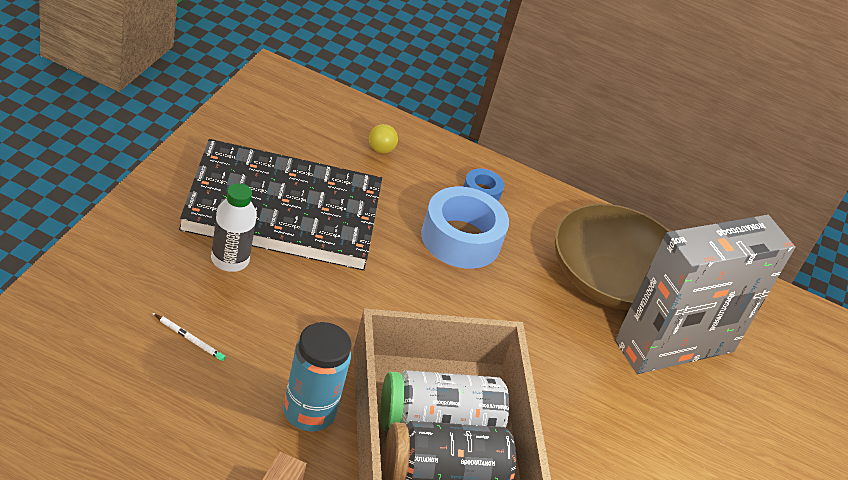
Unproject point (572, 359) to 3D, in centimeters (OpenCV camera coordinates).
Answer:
(19.3, 15.5, 158.7)

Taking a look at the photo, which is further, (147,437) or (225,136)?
(225,136)

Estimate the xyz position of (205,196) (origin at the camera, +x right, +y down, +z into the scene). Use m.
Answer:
(-0.292, -0.058, 1.629)

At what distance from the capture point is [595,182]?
2.790m

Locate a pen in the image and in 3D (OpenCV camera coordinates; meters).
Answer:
[190, 337], at (-0.282, 0.118, 1.471)

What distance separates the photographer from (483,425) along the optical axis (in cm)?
140.9

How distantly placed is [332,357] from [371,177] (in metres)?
0.452

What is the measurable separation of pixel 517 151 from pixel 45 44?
1.194 metres

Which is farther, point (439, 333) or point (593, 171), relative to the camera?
point (593, 171)

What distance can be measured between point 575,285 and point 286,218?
39.8 cm

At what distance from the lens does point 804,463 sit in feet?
5.059

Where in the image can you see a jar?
(317,376)

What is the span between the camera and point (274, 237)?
1601mm

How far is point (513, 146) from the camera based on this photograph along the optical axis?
2.824 metres

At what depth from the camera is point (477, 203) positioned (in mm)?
1708

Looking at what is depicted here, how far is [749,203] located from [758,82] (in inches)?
11.80

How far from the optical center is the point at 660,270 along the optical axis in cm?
151.2

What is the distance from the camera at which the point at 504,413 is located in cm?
141.0
